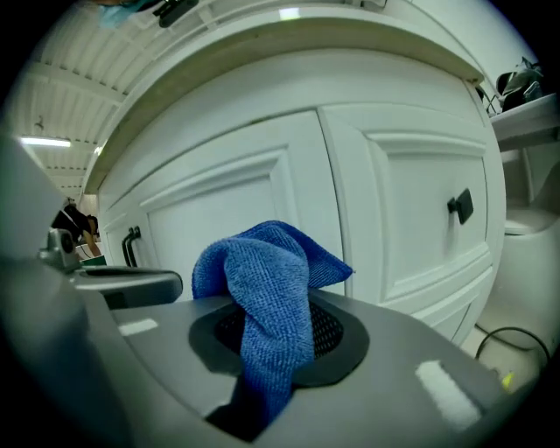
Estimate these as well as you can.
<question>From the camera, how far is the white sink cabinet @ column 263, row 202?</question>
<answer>Roughly 11.4 centimeters from the viewpoint.</answer>
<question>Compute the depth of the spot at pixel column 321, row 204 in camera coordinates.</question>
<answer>10.3 centimeters or so.</answer>
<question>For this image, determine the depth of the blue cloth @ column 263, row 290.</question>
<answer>The blue cloth @ column 263, row 290 sits about 6.2 centimeters away.</answer>
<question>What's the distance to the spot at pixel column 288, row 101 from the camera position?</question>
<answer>9.6 centimeters.</answer>
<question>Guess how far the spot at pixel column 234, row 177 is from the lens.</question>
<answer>It's roughly 11.5 centimeters from the lens.</answer>
